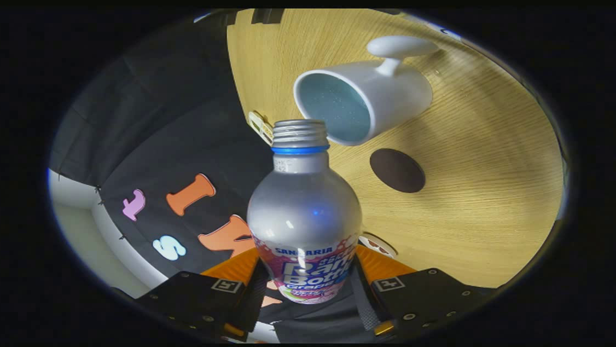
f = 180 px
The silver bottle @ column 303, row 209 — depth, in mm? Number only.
79
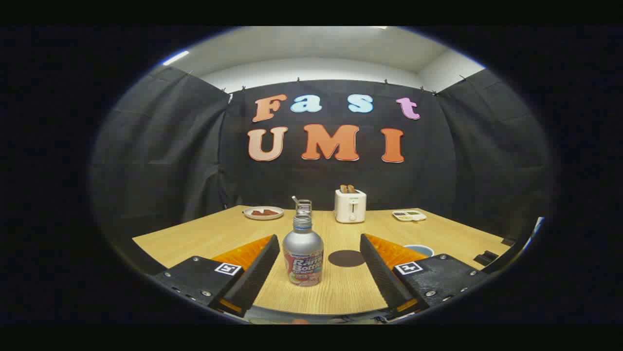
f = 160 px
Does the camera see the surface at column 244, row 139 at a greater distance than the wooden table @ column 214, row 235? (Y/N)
Y.
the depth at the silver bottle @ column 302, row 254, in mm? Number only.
218
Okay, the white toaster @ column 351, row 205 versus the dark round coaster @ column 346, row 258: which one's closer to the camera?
dark round coaster
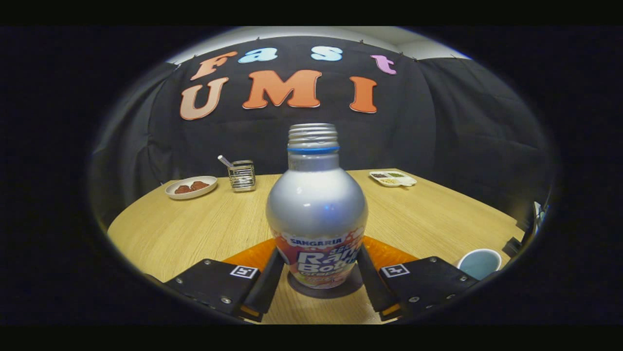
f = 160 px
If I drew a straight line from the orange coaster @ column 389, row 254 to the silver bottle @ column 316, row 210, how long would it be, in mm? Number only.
66
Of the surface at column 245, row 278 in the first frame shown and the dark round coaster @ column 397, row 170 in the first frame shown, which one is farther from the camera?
dark round coaster @ column 397, row 170 in the first frame shown
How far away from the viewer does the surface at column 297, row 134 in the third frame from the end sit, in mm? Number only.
83
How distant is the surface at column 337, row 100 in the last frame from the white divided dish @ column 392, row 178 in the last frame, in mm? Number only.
393
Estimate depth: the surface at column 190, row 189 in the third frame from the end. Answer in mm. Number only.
618
